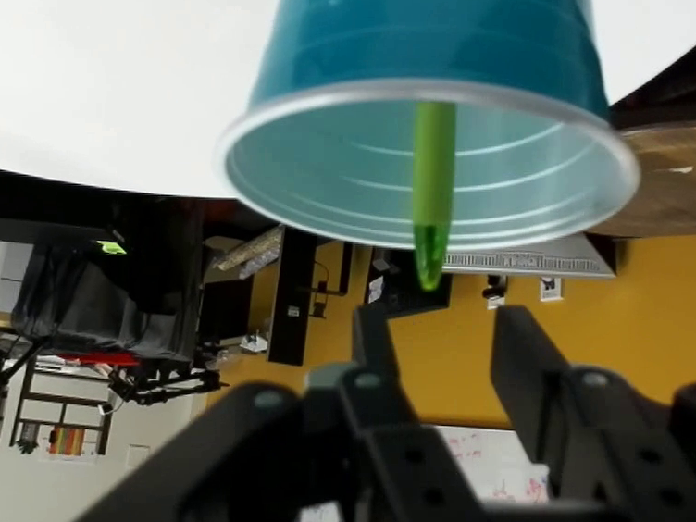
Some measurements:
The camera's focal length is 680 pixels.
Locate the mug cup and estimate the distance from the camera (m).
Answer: (430, 24), 0.15 m
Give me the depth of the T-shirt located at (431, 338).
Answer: I can't spot any T-shirt.
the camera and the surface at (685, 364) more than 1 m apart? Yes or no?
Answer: yes
